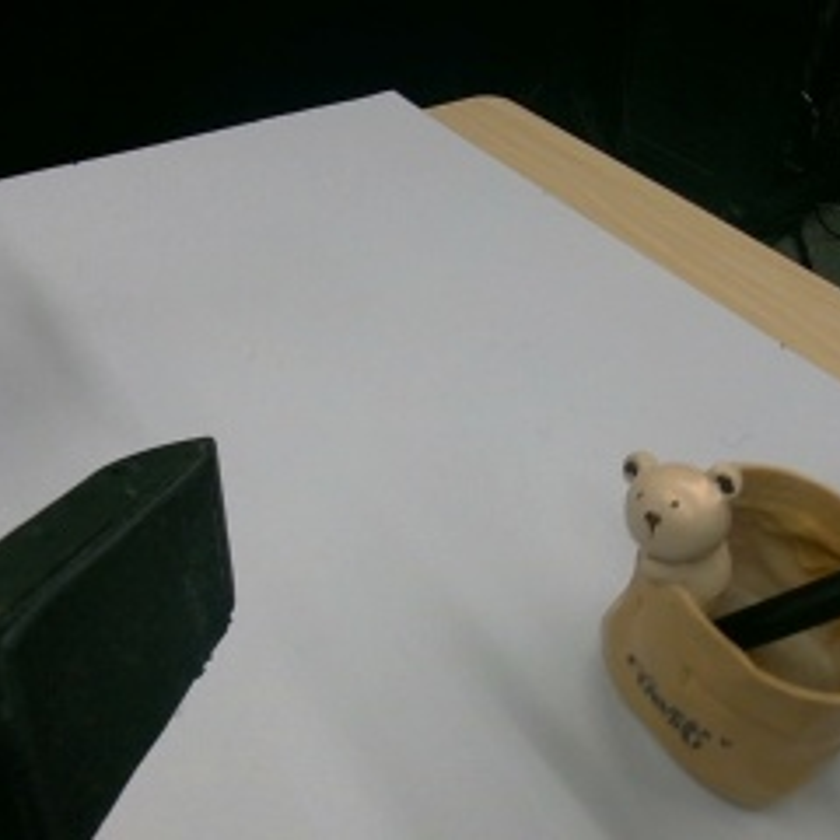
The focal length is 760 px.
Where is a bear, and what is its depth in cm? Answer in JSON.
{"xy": [677, 498], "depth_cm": 18.9}
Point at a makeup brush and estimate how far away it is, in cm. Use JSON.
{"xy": [803, 607], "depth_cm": 21.8}
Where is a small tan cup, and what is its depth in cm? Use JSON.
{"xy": [757, 712], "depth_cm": 19.1}
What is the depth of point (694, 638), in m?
0.196
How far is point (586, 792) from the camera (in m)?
0.233
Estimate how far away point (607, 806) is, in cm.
23.0
